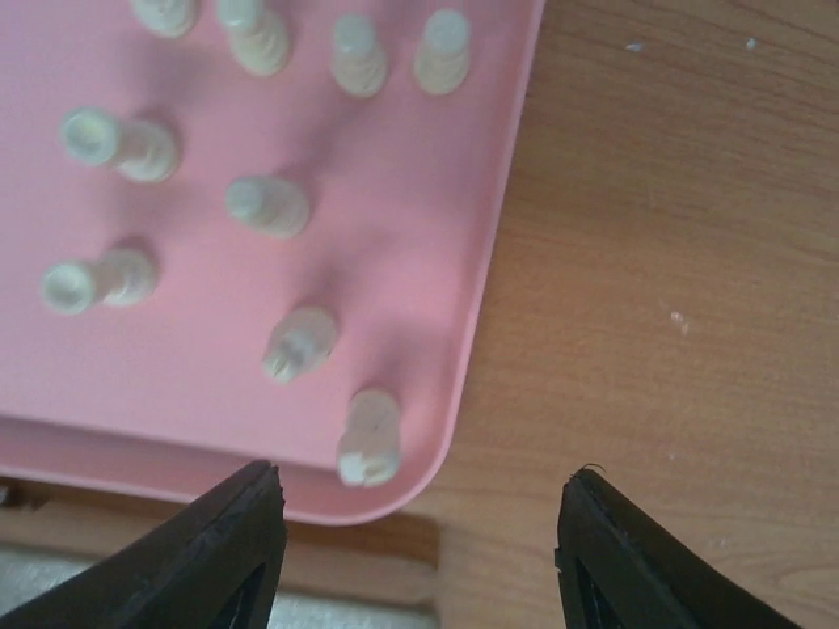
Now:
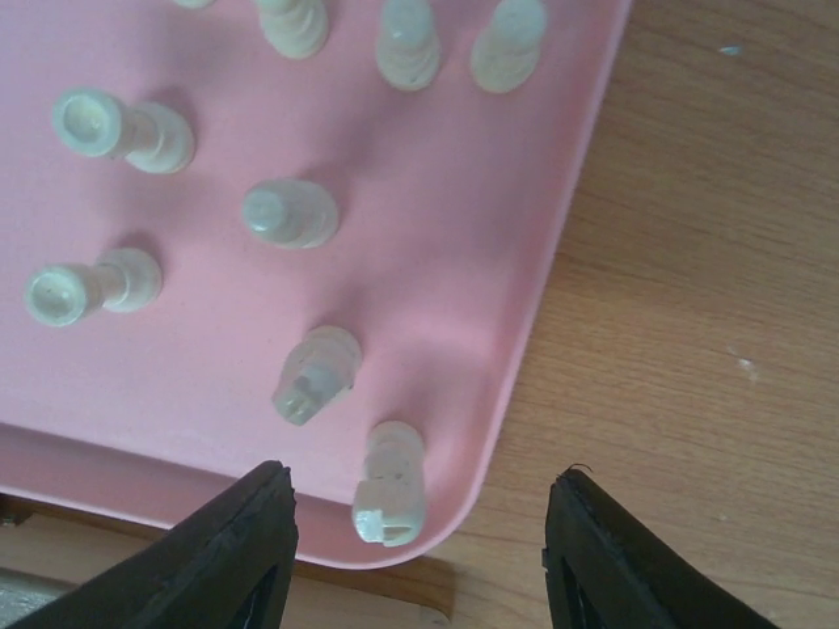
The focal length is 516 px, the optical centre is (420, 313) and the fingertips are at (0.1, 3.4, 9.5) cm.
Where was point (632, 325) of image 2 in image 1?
[574, 289]
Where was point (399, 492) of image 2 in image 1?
[376, 439]
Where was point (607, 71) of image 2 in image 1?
[528, 69]
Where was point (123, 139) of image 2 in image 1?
[120, 150]
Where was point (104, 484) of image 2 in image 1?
[113, 464]
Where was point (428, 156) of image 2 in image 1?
[383, 153]
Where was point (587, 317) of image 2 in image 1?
[534, 285]
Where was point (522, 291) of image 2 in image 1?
[473, 265]
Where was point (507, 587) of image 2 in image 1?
[487, 536]
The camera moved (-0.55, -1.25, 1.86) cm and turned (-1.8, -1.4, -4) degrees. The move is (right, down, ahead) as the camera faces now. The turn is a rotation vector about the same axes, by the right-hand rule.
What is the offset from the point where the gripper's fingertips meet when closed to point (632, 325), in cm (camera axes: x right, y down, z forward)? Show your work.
Same point in image 1: (574, 289)
Lens distortion: small
Without the rotation = (574, 289) rotated by (1.8, 1.4, 4) degrees = (590, 284)
Shift in x = 590 − 632 = -42 px
Pixels from centre = 590 − 420 = 170 px
Depth = (focal length × move right − pixels from centre × move ahead) ÷ shift = (516 × (-0.55) − 170 × 1.86) ÷ (-42) = (-283.8 − 316.2) ÷ (-42) = -600 ÷ (-42) = 14.3 cm
Right of the camera = (x − centre x) × depth ÷ focal length = (632 − 420) × 14.3 ÷ 516 = 5.9 cm
Down from the camera = (y − centre y) × depth ÷ focal length = (325 − 313) × 14.3 ÷ 516 = 0.3 cm
From the fingertips = (right, down, depth) − fingertips = (5.9, 0.3, 14.3) − (0.1, 3.4, 9.5) = (5.8, -3.1, 4.8) cm
Is that point where the fingertips would close? no
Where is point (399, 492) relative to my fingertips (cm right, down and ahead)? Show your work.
Same point in image 1: (376, 439)
Lens distortion: small
Without the rotation = (376, 439) rotated by (1.8, 1.4, 4) degrees = (381, 419)
Shift in y = 419 − 492 = -73 px
Pixels from centre = 419 − 313 = 106 px
Depth = (focal length × move down − pixels from centre × move ahead) ÷ shift = (516 × (-1.25) − 106 × 1.86) ÷ (-73) = (-645 − 197.16) ÷ (-73) = -842.16 ÷ (-73) = 11.5 cm
Right of the camera = (x − centre x) × depth ÷ focal length = (399 − 420) × 11.5 ÷ 516 = -0.5 cm
Down from the camera = (y − centre y) × depth ÷ focal length = (492 − 313) × 11.5 ÷ 516 = 4.0 cm
From the fingertips = (right, down, depth) − fingertips = (-0.5, 4.0, 11.5) − (0.1, 3.4, 9.5) = (-0.6, 0.6, 2.0) cm
Is that point where the fingertips would close? maybe
